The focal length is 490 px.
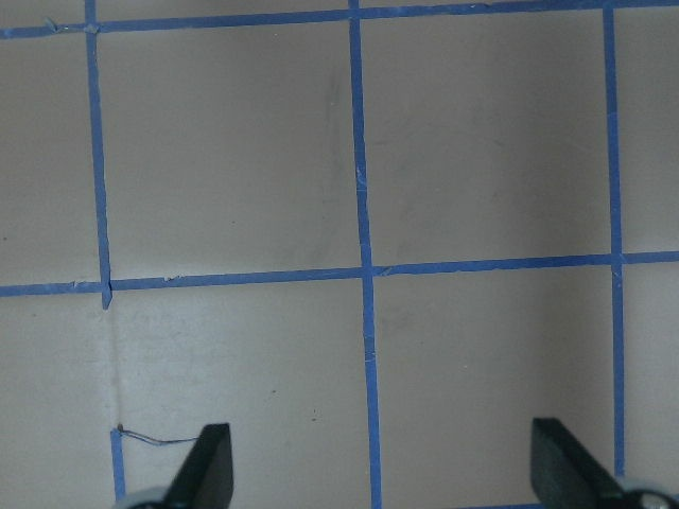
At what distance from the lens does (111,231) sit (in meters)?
0.463

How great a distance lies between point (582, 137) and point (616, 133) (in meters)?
0.033

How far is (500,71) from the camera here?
459 millimetres

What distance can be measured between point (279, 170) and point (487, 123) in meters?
0.199

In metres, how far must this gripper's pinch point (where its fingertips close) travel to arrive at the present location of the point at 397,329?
0.314

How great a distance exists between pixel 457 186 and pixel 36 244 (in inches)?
15.74

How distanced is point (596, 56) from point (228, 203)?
1.216 feet

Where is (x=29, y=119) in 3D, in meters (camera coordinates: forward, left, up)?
(0.456, 0.290, 0.126)

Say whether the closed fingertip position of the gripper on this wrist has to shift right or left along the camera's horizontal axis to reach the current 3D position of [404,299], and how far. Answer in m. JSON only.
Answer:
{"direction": "right", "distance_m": 0.048}

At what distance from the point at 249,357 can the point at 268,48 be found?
29.1 centimetres

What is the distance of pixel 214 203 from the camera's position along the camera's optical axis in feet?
1.518

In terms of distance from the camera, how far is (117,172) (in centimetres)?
46.0

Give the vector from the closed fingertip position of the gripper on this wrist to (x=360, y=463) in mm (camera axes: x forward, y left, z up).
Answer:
(318, -6, -145)

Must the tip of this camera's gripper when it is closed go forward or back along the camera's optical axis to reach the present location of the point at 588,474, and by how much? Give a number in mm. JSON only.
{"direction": "back", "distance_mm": 48}

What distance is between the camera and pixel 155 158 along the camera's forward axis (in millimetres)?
460

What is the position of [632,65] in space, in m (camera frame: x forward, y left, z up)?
(0.460, -0.273, 0.178)

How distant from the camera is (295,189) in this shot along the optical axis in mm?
463

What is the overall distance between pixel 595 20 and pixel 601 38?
1.7cm

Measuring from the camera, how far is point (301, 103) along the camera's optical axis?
45.9 centimetres

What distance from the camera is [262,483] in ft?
1.567

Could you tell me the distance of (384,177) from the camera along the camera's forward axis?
0.464 metres

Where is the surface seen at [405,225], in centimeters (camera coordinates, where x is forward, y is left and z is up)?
(46.6, -6.1, 2.8)
